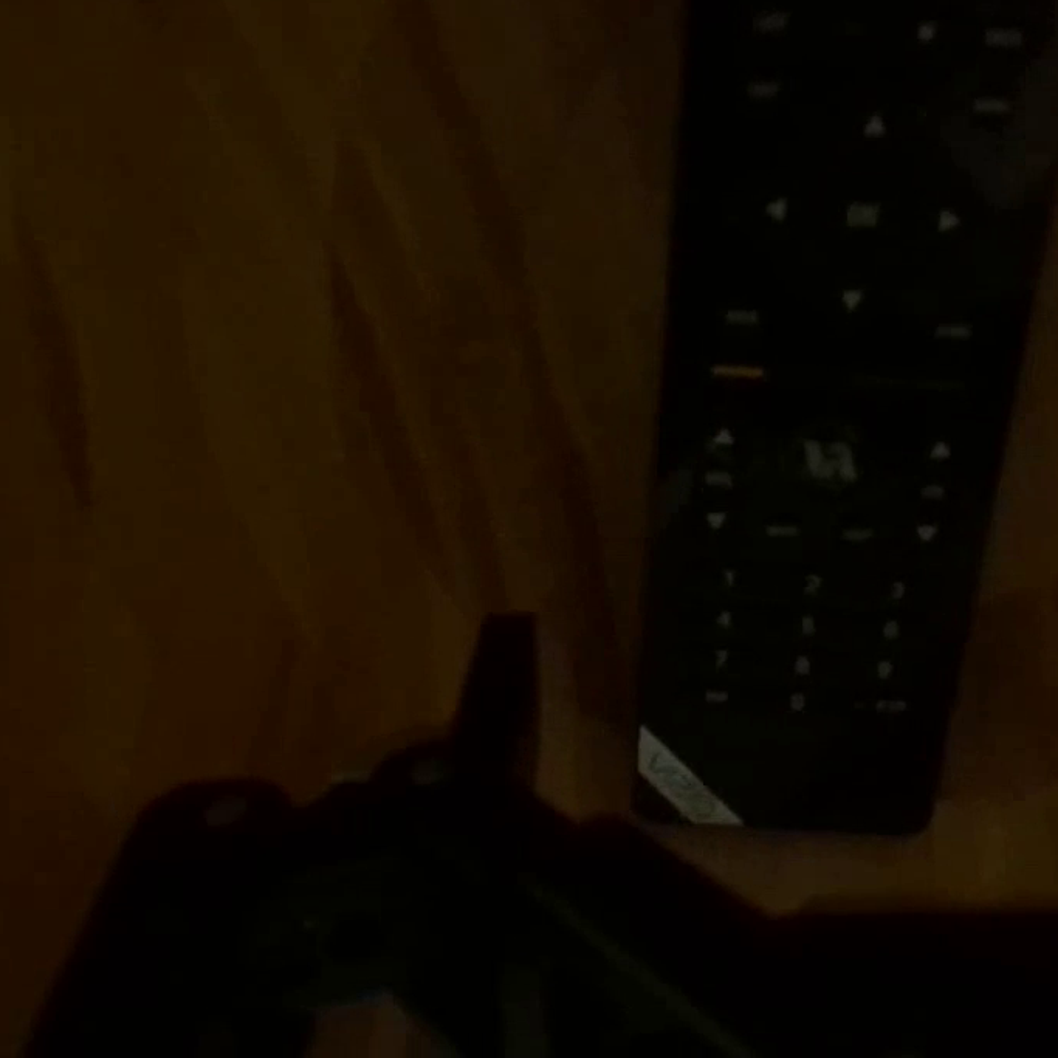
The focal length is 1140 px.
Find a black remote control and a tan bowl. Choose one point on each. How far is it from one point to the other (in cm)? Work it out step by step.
Black remote control: pixel (840, 406), depth ≈ 18.3 cm
Tan bowl: pixel (182, 347), depth ≈ 17.3 cm
Difference in the image plane ≈ 10.2 cm
Depth difference = 18.3 - 17.3 = 1.0 cm
Distance = √(difference in the image plane² + depth difference²) = √(10.2² + 1.0²) = 10.2 cm
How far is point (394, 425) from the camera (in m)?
0.204
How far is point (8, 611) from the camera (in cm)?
16.1
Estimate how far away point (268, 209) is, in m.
0.172
